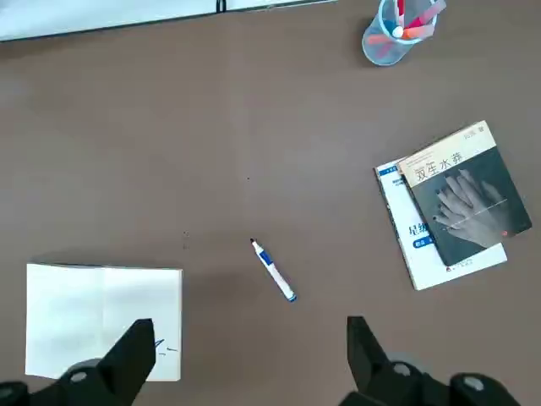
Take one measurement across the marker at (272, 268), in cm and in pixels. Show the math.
Actual size ≈ 13.6 cm
Endpoints: (252, 238), (293, 300)
Size in pixels = √((293 − 252)² + (300 − 238)²) = 74 px
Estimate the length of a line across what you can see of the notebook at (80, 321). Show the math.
Actual size ≈ 28.8 cm
Endpoints: (26, 321), (180, 323)
Size in pixels = √((180 − 26)² + (323 − 321)²) = 154 px
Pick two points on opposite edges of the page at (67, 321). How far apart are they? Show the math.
Actual size ≈ 14.3 cm
Endpoints: (26, 321), (101, 322)
Size in pixels = √((101 − 26)² + (322 − 321)²) = 75 px
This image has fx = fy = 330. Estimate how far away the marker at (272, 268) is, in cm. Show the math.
Depth = focal length × actual size ÷ size in pixels = 330 × 13.6 ÷ 74 = 60.6 cm
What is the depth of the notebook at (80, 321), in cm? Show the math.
Depth = focal length × actual size ÷ size in pixels = 330 × 28.8 ÷ 154 = 61.7 cm
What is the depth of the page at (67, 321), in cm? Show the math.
Depth = focal length × actual size ÷ size in pixels = 330 × 14.3 ÷ 75 = 62.9 cm
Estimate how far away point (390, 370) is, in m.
0.095
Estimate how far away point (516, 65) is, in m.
0.594
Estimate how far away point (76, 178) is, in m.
0.605
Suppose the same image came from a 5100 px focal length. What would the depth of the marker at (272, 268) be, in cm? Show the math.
Depth = focal length × actual size ÷ size in pixels = 5100 × 13.6 ÷ 74 = 937.3 cm
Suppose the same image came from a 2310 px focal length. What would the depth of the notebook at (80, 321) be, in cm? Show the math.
Depth = focal length × actual size ÷ size in pixels = 2310 × 28.8 ÷ 154 = 432.0 cm
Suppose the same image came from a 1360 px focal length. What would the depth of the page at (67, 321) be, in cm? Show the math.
Depth = focal length × actual size ÷ size in pixels = 1360 × 14.3 ÷ 75 = 259.3 cm
